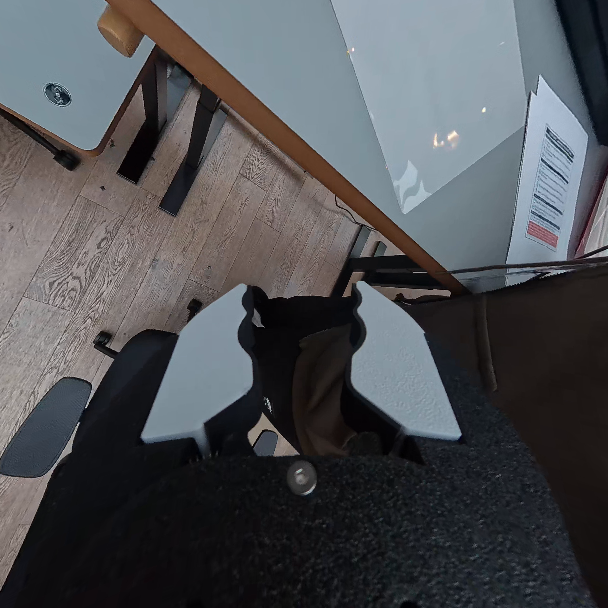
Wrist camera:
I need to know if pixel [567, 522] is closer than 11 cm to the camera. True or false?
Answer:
False
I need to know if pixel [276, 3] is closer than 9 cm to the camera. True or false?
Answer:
False
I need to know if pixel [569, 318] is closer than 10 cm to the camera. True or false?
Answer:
False
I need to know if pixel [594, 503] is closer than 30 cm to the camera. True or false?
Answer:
True
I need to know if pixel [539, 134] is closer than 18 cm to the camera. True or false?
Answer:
False
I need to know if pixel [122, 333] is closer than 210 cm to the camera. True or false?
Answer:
True
